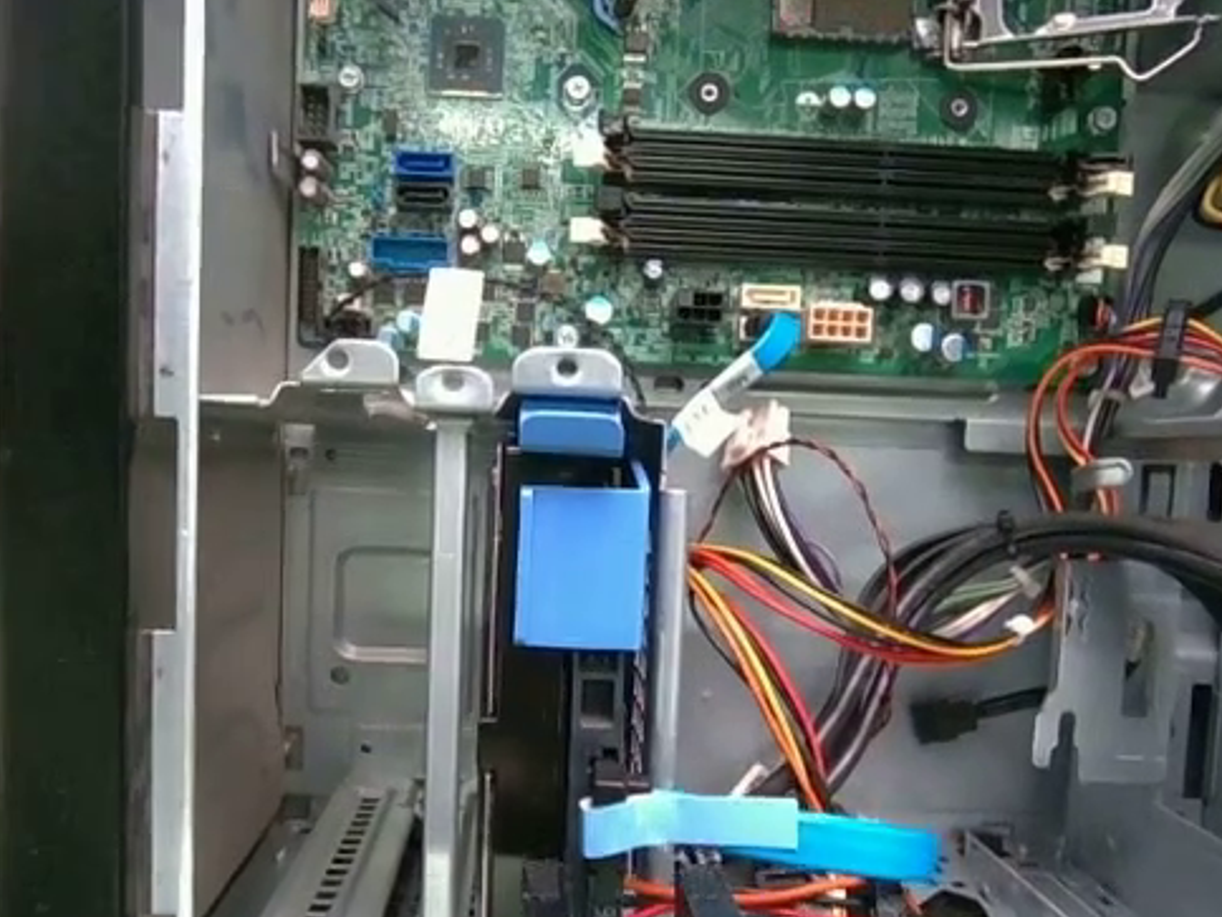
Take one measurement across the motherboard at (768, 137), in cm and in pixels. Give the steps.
Physical size ≈ 24.6 cm
Endpoints: (295, 127), (1121, 146)
Size in the image = √((1121 − 295)² + (146 − 127)²) = 826 px
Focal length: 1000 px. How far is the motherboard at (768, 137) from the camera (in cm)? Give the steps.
Distance = focal length × physical size / size in the image = 1000 × 24.6 / 826 = 29.8 cm
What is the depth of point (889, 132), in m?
0.297
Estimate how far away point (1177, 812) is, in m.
0.266
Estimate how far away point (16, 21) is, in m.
0.137
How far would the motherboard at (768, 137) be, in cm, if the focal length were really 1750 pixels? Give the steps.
Distance = focal length × physical size / size in the image = 1750 × 24.6 / 826 = 52.1 cm
